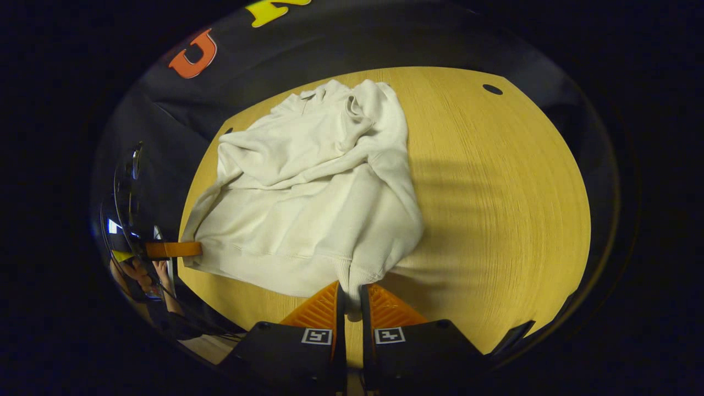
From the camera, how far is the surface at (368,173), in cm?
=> around 20.7 cm
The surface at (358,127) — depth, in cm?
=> around 25.4 cm
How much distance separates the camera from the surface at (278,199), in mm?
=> around 257 mm
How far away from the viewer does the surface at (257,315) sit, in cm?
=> around 22.3 cm
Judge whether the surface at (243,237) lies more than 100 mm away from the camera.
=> yes
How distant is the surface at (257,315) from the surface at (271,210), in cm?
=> around 23.2 cm
